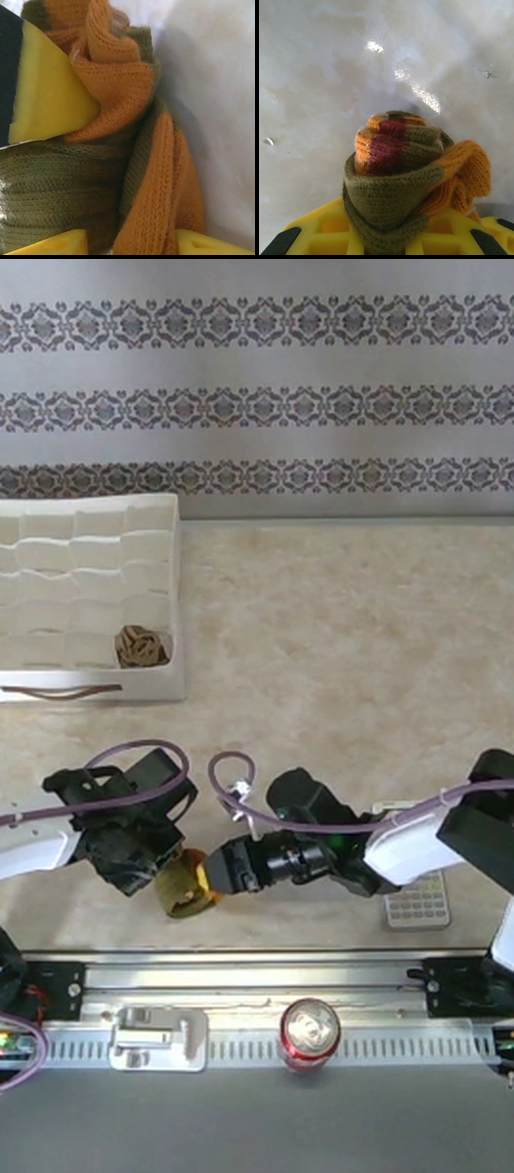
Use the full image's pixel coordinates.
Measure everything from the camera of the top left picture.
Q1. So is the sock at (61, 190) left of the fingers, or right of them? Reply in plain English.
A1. From the hand's current position, the sock at (61, 190) is to the left.

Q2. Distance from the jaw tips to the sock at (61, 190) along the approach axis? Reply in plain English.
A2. The approach depth from the fingertips to the sock at (61, 190) is about 0.3 in.

